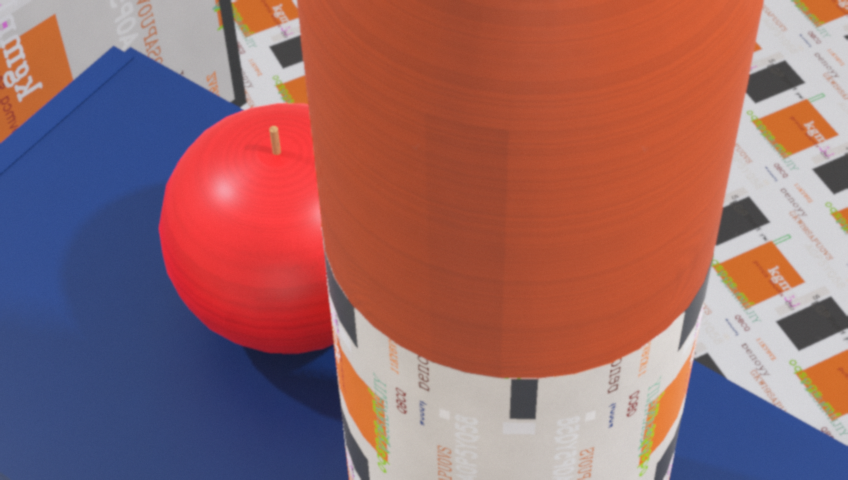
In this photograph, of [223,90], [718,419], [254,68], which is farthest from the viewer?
[254,68]

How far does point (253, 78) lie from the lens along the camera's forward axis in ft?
7.57

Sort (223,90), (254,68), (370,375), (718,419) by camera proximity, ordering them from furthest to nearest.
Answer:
(254,68)
(223,90)
(718,419)
(370,375)

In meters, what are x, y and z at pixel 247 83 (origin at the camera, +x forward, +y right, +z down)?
(2.302, -0.248, -0.220)

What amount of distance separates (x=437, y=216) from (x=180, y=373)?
0.24 m

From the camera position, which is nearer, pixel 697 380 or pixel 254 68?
pixel 697 380

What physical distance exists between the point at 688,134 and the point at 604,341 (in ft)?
0.19

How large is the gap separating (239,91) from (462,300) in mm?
685

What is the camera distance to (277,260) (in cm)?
47.8

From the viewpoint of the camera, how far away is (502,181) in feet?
0.95

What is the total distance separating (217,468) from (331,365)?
5.1 centimetres

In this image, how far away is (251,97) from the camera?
2286 mm

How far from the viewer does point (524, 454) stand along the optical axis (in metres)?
0.36

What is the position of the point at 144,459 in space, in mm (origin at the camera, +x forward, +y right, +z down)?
(508, -87, 68)

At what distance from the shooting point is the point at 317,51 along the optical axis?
0.975 ft

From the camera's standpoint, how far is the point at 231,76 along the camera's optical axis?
97.3 cm

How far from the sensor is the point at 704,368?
524mm

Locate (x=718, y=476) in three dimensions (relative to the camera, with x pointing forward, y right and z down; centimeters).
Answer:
(50.0, 9.0, 7.2)

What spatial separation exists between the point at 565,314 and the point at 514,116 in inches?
2.31

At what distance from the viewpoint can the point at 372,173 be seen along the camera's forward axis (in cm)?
30.5

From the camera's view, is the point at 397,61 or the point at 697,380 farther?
the point at 697,380

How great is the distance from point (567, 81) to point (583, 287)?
0.180 ft

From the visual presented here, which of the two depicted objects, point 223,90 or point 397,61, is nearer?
point 397,61
